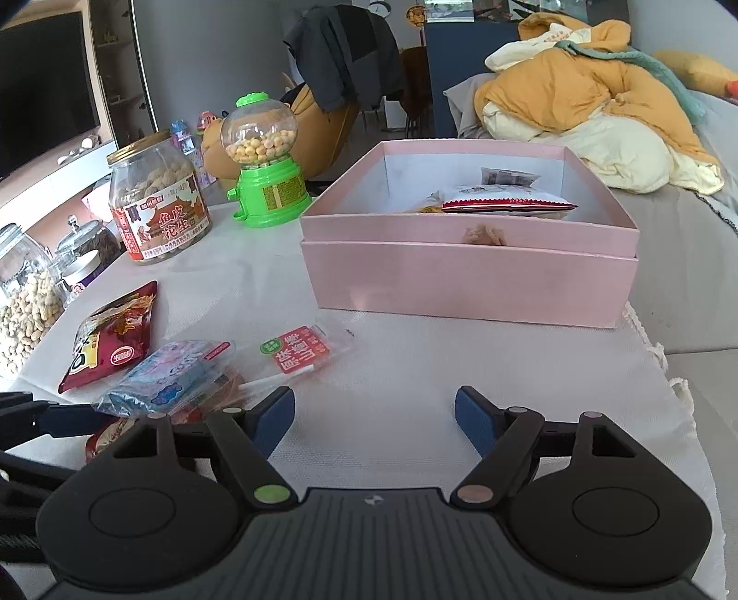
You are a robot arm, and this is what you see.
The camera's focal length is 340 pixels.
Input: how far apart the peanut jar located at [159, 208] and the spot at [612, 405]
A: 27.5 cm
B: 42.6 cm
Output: B: 42.6 cm
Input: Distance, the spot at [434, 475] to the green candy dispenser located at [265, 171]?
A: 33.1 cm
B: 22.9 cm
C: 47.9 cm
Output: A: 33.1 cm
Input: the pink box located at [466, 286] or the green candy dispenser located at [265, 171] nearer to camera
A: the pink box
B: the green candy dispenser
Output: A: the pink box
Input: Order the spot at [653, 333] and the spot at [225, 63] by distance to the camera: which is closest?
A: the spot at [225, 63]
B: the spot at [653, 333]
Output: B: the spot at [653, 333]
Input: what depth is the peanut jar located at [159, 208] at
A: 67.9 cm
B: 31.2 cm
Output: B: 31.2 cm
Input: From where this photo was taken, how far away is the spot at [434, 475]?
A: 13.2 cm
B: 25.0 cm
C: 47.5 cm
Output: A: 13.2 cm
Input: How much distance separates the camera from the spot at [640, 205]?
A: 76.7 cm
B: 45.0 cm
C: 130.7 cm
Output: B: 45.0 cm
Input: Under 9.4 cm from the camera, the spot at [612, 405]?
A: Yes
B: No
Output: B: No
